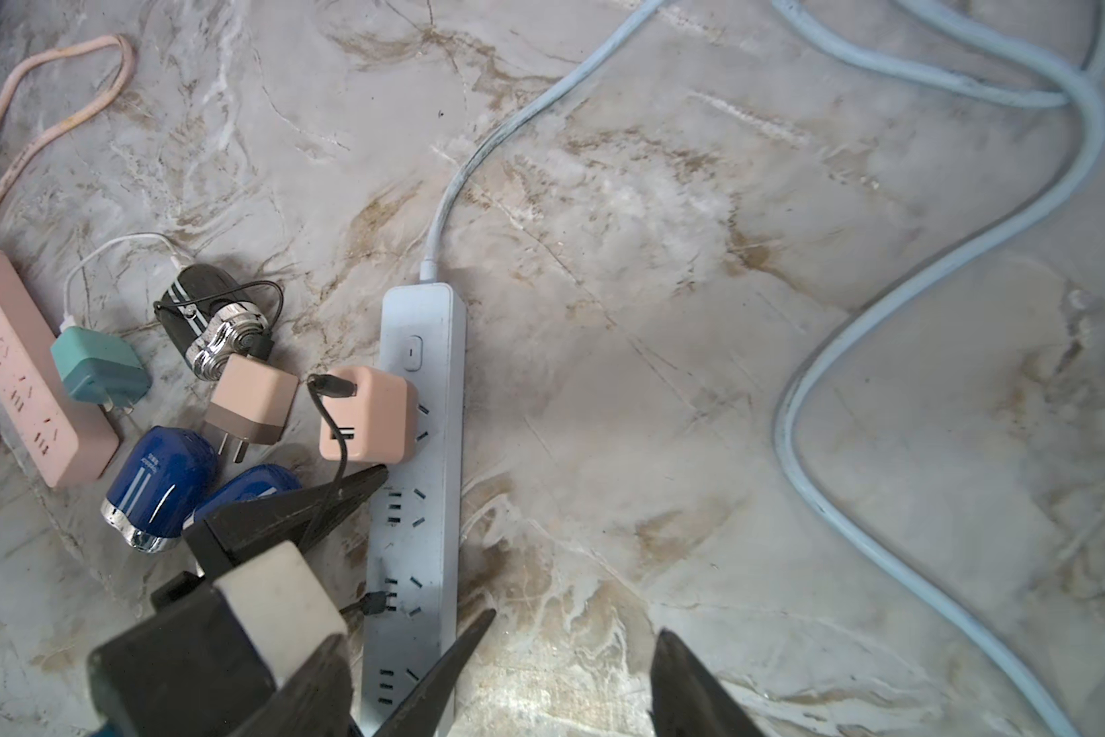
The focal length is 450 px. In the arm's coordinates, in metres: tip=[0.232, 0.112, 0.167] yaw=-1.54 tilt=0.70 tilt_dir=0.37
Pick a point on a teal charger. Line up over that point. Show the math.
Teal charger: at (101, 367)
Spot straight below the gripper: (581, 557)
Gap right in the image ≈ -0.313 m
Gap up in the image ≈ 0.106 m
Image right, in the arm's axes = (cos(yaw), sin(yaw)) = (cos(-1.54), sin(-1.54)) = (0.031, -1.000)
Image up, in the arm's axes = (-sin(yaw), cos(yaw)) = (1.000, 0.031)
Move = gap right × image right + gap up × image up = -0.313 × (0.031, -1.000) + 0.106 × (1.000, 0.031) = (0.096, 0.316) m
Target = tip + move = (0.232, 0.112) + (0.096, 0.316) = (0.328, 0.428) m
Length of the move = √(0.096² + 0.316²) = 0.330 m
Lined up to begin with (within 0.02 m)? 0.330 ≥ 0.02, so no
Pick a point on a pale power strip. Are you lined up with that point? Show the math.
Pale power strip: at (424, 544)
Spot straight below the gripper: (581, 557)
Gap right in the image ≈ -0.079 m
Gap up in the image ≈ 0.005 m
Image right, in the arm's axes = (cos(yaw), sin(yaw)) = (cos(-1.54), sin(-1.54)) = (0.031, -1.000)
Image up, in the arm's axes = (-sin(yaw), cos(yaw)) = (1.000, 0.031)
Move = gap right × image right + gap up × image up = -0.079 × (0.031, -1.000) + 0.005 × (1.000, 0.031) = (0.003, 0.079) m
Target = tip + move = (0.232, 0.112) + (0.003, 0.079) = (0.235, 0.191) m
Length of the move = √(0.003² + 0.079²) = 0.079 m
Lined up (within 0.02 m)? 0.079 ≥ 0.02, so no
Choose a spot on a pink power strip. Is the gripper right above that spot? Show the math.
Pink power strip: at (21, 377)
Spot straight below the gripper: (581, 557)
Gap right in the image ≈ -0.395 m
Gap up in the image ≈ 0.104 m
Image right, in the arm's axes = (cos(yaw), sin(yaw)) = (cos(-1.54), sin(-1.54)) = (0.031, -1.000)
Image up, in the arm's axes = (-sin(yaw), cos(yaw)) = (1.000, 0.031)
Move = gap right × image right + gap up × image up = -0.395 × (0.031, -1.000) + 0.104 × (1.000, 0.031) = (0.092, 0.398) m
Target = tip + move = (0.232, 0.112) + (0.092, 0.398) = (0.324, 0.510) m
Length of the move = √(0.092² + 0.398²) = 0.408 m
Lined up (within 0.02 m)? 0.408 ≥ 0.02, so no
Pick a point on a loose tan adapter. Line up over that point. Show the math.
Loose tan adapter: at (251, 404)
Spot straight below the gripper: (581, 557)
Gap right in the image ≈ -0.194 m
Gap up in the image ≈ 0.079 m
Image right, in the arm's axes = (cos(yaw), sin(yaw)) = (cos(-1.54), sin(-1.54)) = (0.031, -1.000)
Image up, in the arm's axes = (-sin(yaw), cos(yaw)) = (1.000, 0.031)
Move = gap right × image right + gap up × image up = -0.194 × (0.031, -1.000) + 0.079 × (1.000, 0.031) = (0.073, 0.196) m
Target = tip + move = (0.232, 0.112) + (0.073, 0.196) = (0.305, 0.308) m
Length of the move = √(0.073² + 0.196²) = 0.209 m
Lined up to begin with (within 0.02 m)? 0.209 ≥ 0.02, so no
